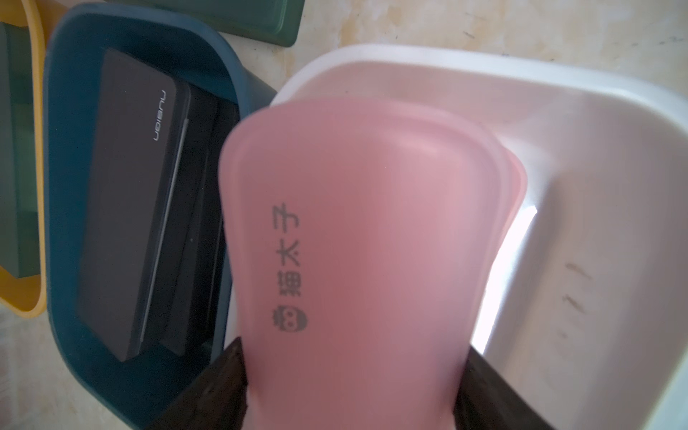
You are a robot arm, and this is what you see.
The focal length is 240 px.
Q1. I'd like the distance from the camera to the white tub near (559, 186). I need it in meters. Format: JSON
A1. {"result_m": 0.119}

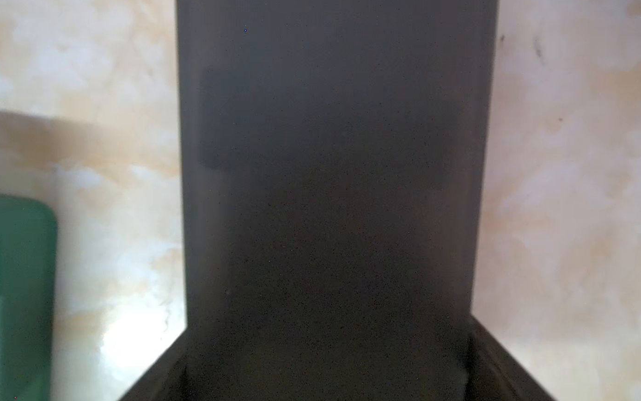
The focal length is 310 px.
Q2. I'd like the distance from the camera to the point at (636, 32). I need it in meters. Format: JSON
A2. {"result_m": 0.089}

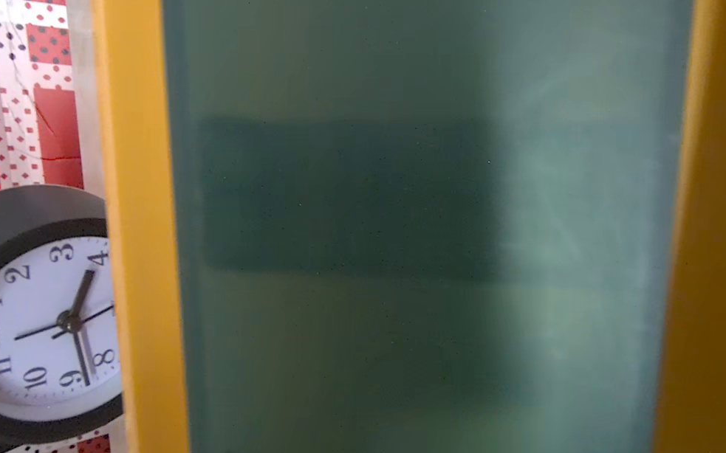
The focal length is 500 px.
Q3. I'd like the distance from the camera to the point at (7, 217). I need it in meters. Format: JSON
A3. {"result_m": 0.185}

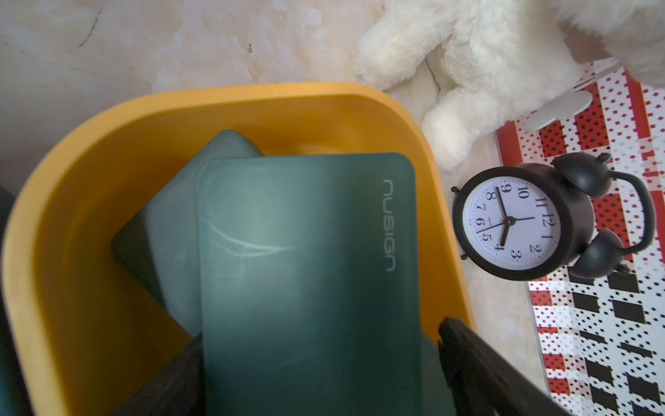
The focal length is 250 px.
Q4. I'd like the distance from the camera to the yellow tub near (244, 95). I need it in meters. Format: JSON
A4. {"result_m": 0.096}

